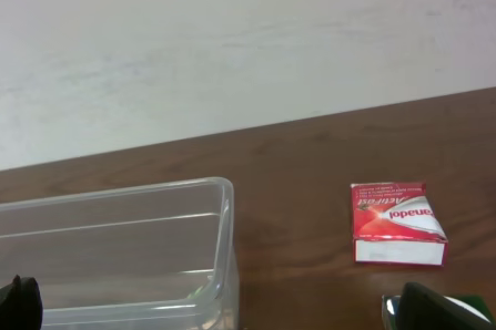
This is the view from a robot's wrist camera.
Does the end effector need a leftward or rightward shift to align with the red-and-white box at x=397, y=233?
right
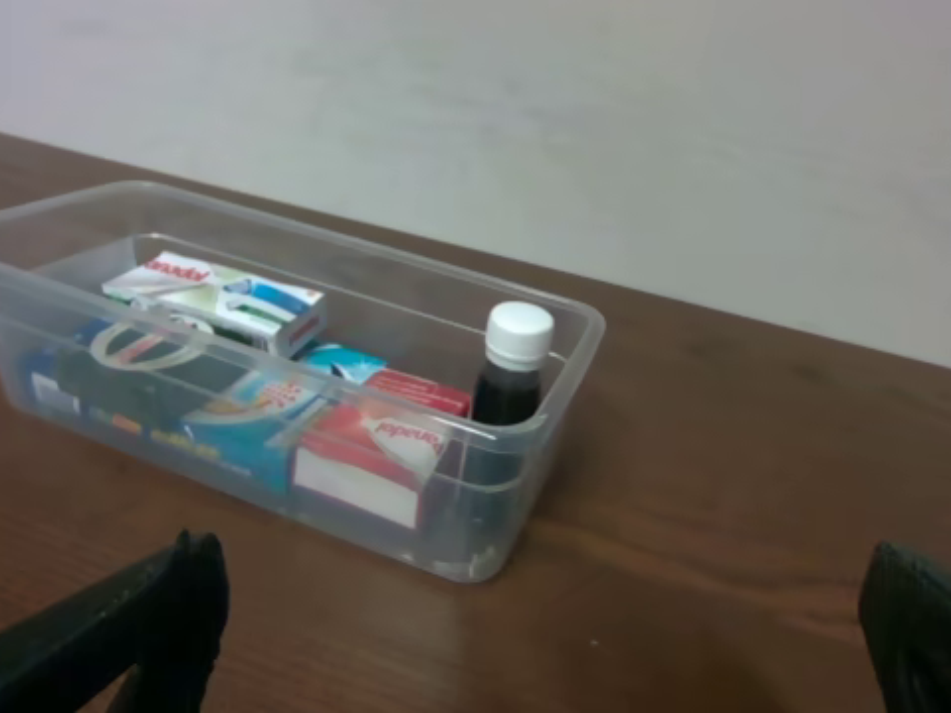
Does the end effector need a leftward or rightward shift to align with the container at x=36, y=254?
left
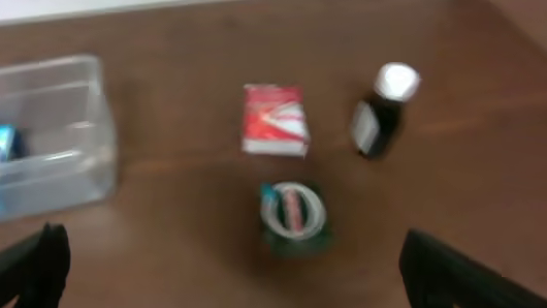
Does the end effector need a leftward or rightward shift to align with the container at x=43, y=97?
left
